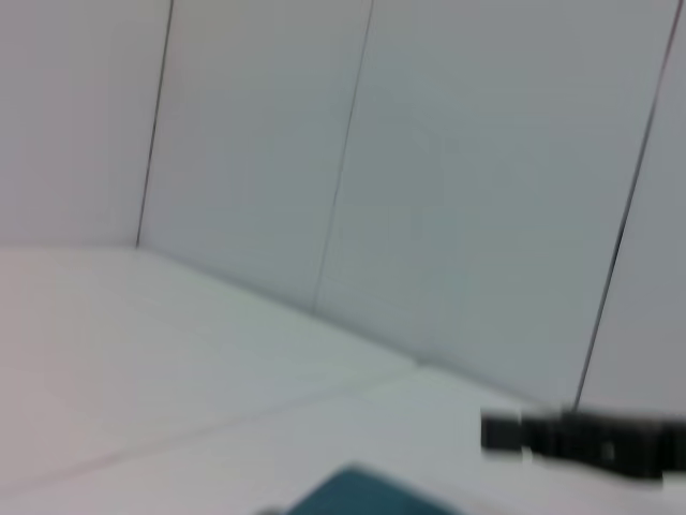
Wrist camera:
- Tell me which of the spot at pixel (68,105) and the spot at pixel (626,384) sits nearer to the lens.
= spot at pixel (626,384)
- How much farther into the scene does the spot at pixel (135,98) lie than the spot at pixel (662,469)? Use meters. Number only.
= 0.686
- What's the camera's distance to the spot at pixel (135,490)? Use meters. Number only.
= 0.421
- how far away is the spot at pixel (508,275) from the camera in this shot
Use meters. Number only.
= 0.781
